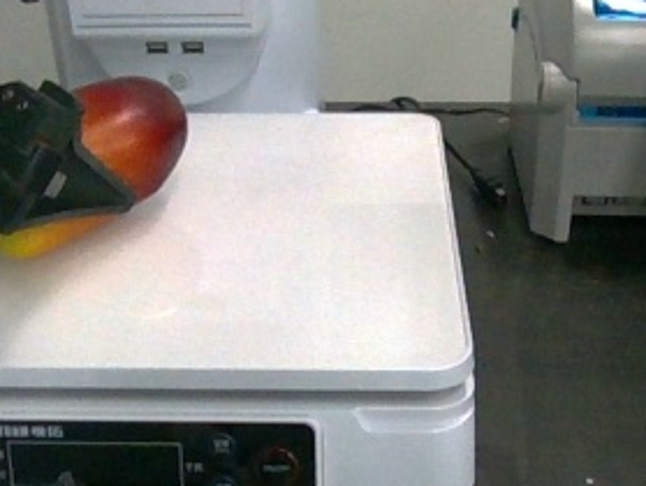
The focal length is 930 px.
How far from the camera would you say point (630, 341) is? Point (630, 341) sits about 52.1 centimetres away.
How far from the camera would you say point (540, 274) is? Point (540, 274) sits about 58.7 centimetres away.
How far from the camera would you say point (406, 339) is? Point (406, 339) sits about 37.3 centimetres away.
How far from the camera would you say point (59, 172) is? Point (59, 172) sits about 39.6 centimetres away.
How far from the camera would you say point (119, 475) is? Point (119, 475) sits about 36.8 centimetres away.
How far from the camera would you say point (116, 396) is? Point (116, 396) sits about 35.8 centimetres away.
